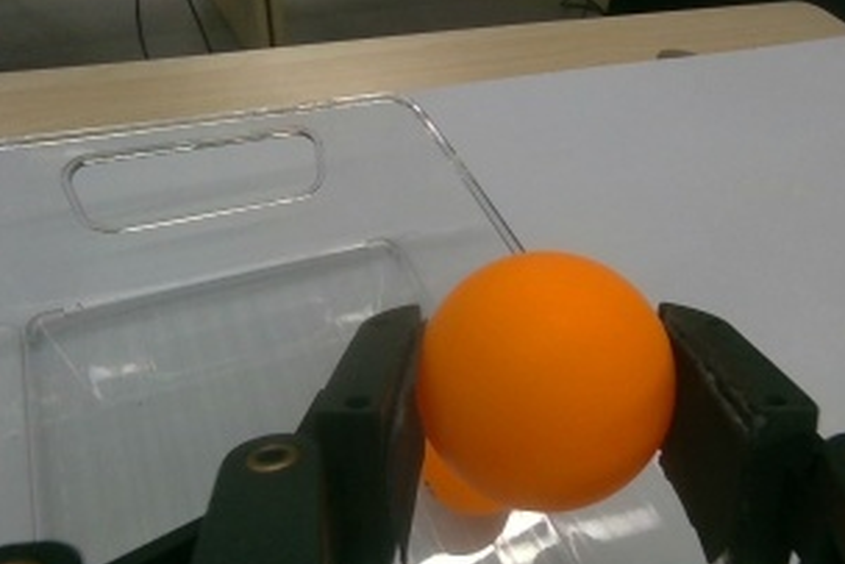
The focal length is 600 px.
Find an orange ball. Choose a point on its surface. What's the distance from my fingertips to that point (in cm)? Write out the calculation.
Where the fingertips would meet: pixel (536, 351), depth ≈ 11.2 cm
Orange ball: pixel (546, 382), depth ≈ 7.0 cm
Ahead = object depth - fingertip depth = 7.0 - 11.2 = -4.2 cm
Right of the fingertips ≈ -0.3 cm
Down from the fingertips ≈ 0.1 cm
Total distance = √(ahead² + right² + down²) = √((-4.2)² + (-0.3)² + 0.1²) = 4.2 cm
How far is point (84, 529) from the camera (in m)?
0.188
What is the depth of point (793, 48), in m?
0.496
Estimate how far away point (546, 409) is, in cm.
7.0
